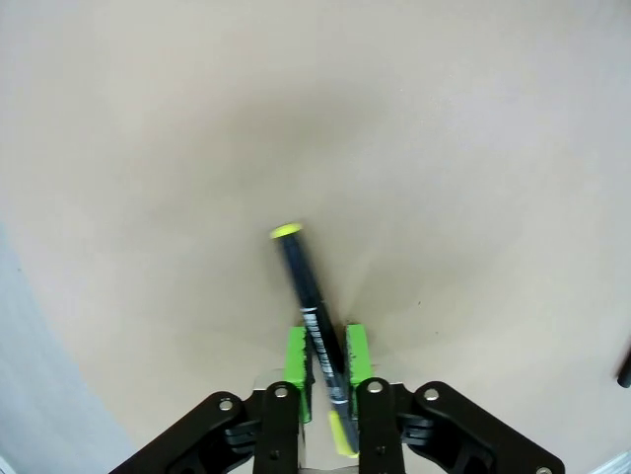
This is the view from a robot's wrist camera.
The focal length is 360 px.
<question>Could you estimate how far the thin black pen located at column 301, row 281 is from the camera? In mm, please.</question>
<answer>146 mm</answer>
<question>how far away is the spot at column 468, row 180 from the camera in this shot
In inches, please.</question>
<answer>5.4 in</answer>
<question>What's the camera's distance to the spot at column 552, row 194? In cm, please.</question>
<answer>13.4 cm</answer>
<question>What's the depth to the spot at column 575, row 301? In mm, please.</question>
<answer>148 mm</answer>
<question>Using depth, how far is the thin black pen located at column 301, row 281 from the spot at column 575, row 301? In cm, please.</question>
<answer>14.2 cm</answer>
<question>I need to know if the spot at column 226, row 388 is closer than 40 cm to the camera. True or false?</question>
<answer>True</answer>
